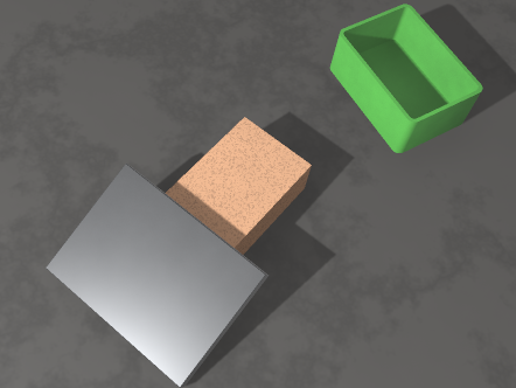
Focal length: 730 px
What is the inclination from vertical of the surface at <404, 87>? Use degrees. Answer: 90
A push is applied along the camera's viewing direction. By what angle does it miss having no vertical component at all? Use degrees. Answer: 61
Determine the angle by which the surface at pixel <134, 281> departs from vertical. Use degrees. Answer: 65
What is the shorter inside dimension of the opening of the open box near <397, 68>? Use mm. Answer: 69
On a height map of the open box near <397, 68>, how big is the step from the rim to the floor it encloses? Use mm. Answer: 43
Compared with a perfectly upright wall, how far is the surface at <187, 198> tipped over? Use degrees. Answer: 90
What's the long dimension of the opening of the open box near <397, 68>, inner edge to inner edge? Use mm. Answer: 100
